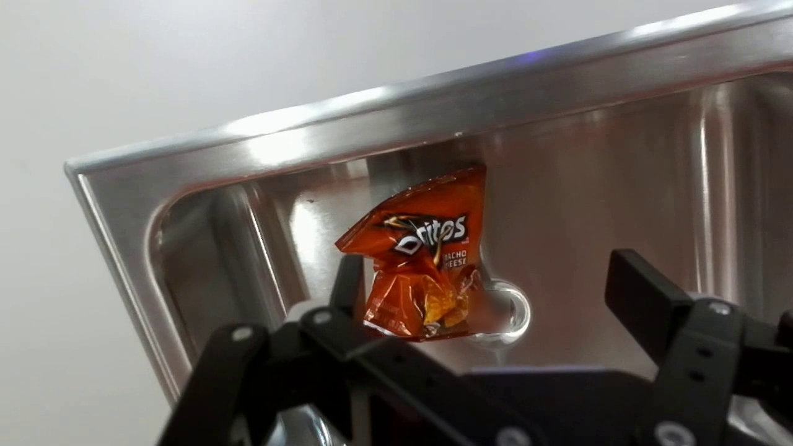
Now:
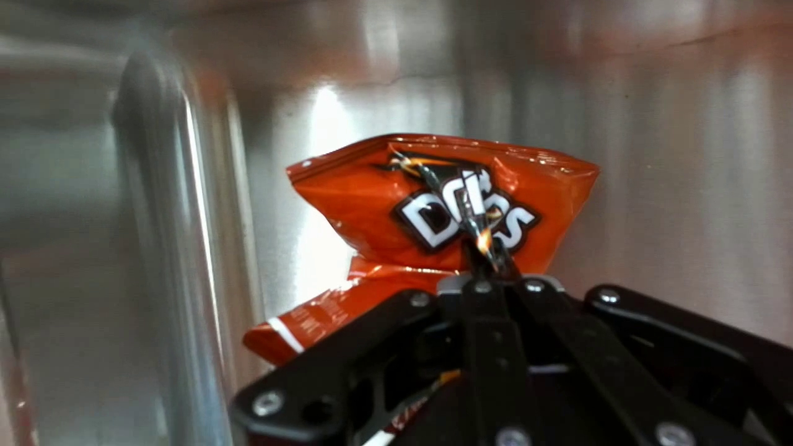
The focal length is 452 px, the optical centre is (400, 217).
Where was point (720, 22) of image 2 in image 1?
[553, 125]
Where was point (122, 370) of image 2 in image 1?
hidden
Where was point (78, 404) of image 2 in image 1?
hidden
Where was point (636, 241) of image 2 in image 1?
[531, 245]
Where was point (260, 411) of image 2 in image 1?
on the gripper
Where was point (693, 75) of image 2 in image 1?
[544, 154]
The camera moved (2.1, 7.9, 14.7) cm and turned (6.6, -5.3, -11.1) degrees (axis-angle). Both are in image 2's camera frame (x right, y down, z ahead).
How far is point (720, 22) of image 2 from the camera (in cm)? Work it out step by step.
Same point in image 1: (553, 125)
Lens distortion: small
Without the rotation = (553, 125) rotated by (-6.6, 5.3, 11.1) degrees = (609, 211)
Disparity in y = 211 - 22 = 189 px
Pixels from centre = 211 - 217 = -6 px
Depth = (focal length * move down - pixels from centre * move ahead) / disparity = (452 * 7.9 - (-6) * 14.7) / 189 = (3570.8 - (-88.2)) / 189 = 3659 / 189 = 19.4 cm
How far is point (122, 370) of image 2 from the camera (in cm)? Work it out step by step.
Same point in image 1: hidden, so can't triangulate
Depth ≈ 22.6 cm
